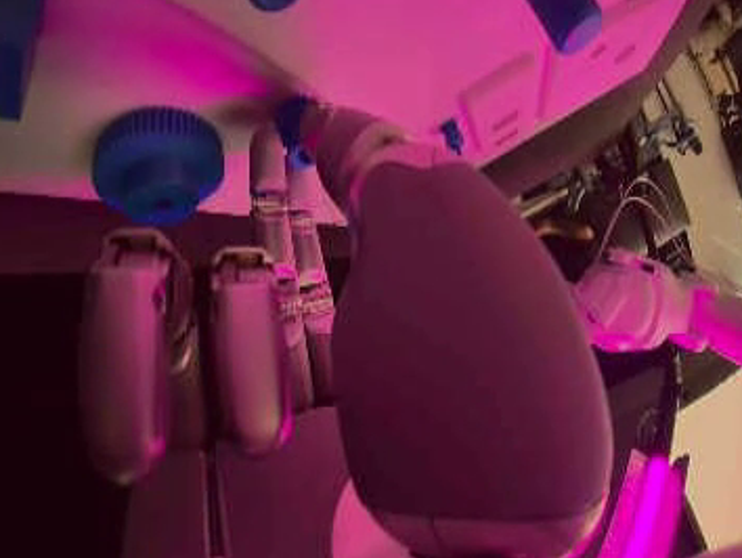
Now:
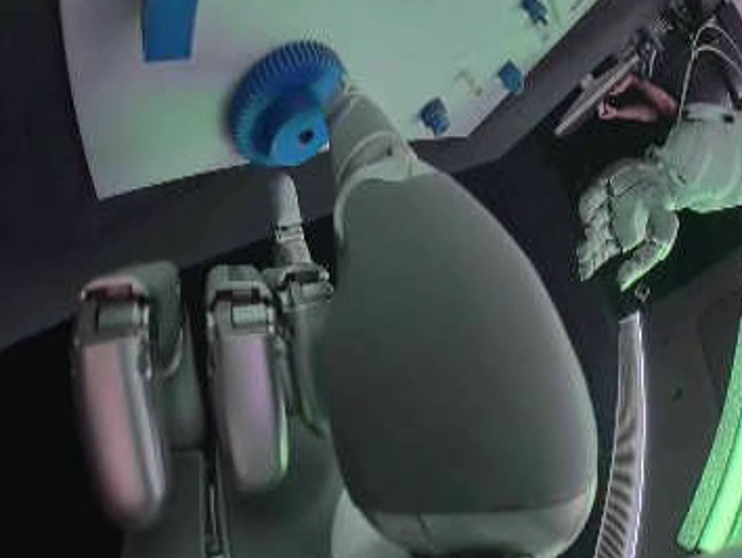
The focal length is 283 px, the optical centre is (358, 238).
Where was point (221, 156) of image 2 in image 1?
[84, 190]
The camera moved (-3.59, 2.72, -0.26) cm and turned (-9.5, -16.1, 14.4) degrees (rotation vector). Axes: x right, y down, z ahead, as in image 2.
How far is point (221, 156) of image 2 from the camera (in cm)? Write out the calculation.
Match in image 1: (84, 190)
Lens distortion: too large to triangulate
Estimated depth ≈ 13.9 cm
